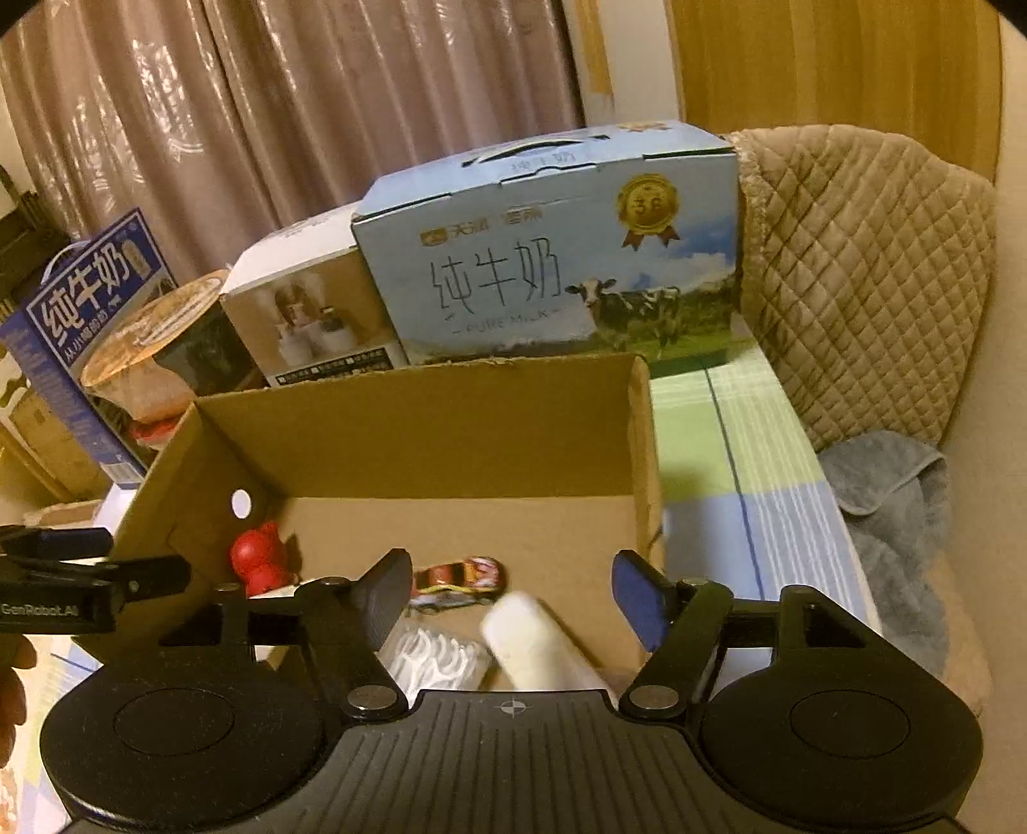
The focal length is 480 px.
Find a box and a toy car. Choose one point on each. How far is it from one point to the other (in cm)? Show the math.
Box: pixel (597, 238), depth ≈ 31.1 cm
Toy car: pixel (472, 580), depth ≈ 30.1 cm
Difference across the image ≈ 24.7 cm
Depth difference = 31.1 − 30.1 = 1.0 cm
Total distance = √(difference across the image² + depth difference²) = √(24.7² + 1.0²) = 24.7 cm
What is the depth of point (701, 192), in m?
0.285
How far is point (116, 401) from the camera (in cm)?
34.5
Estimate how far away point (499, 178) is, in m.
0.281
